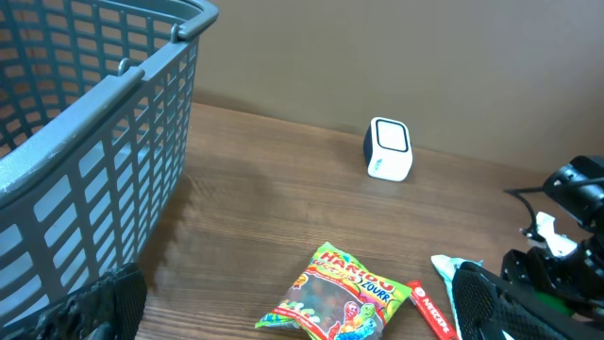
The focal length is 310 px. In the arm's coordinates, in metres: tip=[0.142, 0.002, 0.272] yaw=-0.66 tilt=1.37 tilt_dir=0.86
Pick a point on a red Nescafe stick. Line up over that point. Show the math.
Red Nescafe stick: pixel (432, 315)
Where the gripper would land: below the picture
Gap right in the picture ≈ 0.246 m
Gap up in the picture ≈ 0.151 m
Picture right, in the arm's axes = (cos(yaw), sin(yaw)) = (cos(-0.66), sin(-0.66)) = (0.790, -0.613)
Picture up, in the arm's axes = (-sin(yaw), cos(yaw)) = (0.613, 0.790)
Move = gap right × picture right + gap up × picture up = 0.246 × (0.790, -0.613) + 0.151 × (0.613, 0.790) = (0.287, -0.032) m
New position = tip + move = (0.142, 0.002) + (0.287, -0.032) = (0.429, -0.030) m
Length of the move = √(0.287² + (-0.032)²) = 0.289 m
Lined up to begin with (within 0.02 m)? 0.289 ≥ 0.02, so no
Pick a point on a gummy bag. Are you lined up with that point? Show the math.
Gummy bag: pixel (341, 302)
Where the gripper would land: below the picture
Gap right in the picture ≈ 0.105 m
Gap up in the picture ≈ 0.137 m
Picture right, in the arm's axes = (cos(yaw), sin(yaw)) = (cos(-0.66), sin(-0.66)) = (0.790, -0.613)
Picture up, in the arm's axes = (-sin(yaw), cos(yaw)) = (0.613, 0.790)
Move = gap right × picture right + gap up × picture up = 0.105 × (0.790, -0.613) + 0.137 × (0.613, 0.790) = (0.167, 0.044) m
New position = tip + move = (0.142, 0.002) + (0.167, 0.044) = (0.309, 0.046) m
Length of the move = √(0.167² + 0.044²) = 0.173 m
Lined up (within 0.02 m)? 0.173 ≥ 0.02, so no
